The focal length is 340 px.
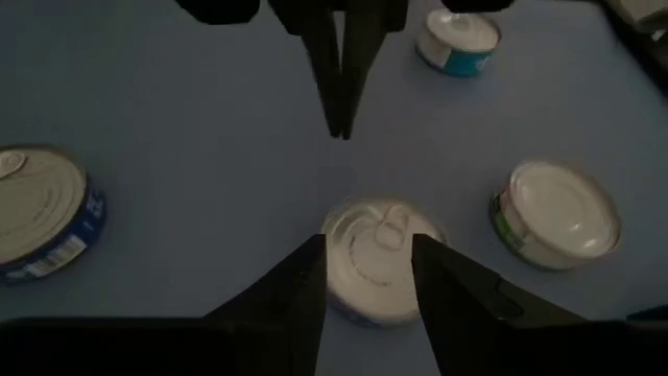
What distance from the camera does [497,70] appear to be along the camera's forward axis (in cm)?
38.6

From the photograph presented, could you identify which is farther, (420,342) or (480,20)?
(480,20)

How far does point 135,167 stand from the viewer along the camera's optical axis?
0.26m

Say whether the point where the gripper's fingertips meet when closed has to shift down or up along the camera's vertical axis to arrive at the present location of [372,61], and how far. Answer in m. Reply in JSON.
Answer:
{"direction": "up", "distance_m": 0.083}

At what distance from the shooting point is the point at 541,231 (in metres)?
0.24

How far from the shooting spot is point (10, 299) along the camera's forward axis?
0.20m

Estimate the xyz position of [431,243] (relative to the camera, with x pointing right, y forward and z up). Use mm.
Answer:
(27, 96, -15)

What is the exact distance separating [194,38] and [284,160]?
7.24 inches

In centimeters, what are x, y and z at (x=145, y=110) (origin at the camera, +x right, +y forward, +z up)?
(-16.6, 29.2, 7.0)

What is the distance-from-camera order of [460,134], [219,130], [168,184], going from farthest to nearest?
[460,134]
[219,130]
[168,184]

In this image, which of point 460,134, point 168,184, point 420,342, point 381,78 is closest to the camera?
point 420,342

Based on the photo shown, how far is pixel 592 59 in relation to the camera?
1.395 feet

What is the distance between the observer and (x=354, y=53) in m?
0.16

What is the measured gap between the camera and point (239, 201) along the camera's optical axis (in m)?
0.26

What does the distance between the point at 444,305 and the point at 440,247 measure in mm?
18

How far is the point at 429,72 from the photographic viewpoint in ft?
1.21

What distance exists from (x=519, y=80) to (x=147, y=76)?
38.8 cm

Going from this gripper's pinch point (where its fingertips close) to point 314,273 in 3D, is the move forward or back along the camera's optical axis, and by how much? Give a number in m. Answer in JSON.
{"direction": "back", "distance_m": 0.031}

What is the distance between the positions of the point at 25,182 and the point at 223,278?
0.14 m

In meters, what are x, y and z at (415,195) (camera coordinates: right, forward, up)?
(0.064, 0.278, -0.004)

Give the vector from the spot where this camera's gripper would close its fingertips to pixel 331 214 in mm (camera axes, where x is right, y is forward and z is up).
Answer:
(-15, 146, 1)

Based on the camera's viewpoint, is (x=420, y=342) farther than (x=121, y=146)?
No

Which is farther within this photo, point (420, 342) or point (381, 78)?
point (381, 78)

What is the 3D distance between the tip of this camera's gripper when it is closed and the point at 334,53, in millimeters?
104

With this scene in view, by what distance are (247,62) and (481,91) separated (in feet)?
0.81

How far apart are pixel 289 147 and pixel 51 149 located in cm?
16.5

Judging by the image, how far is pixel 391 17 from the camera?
174mm
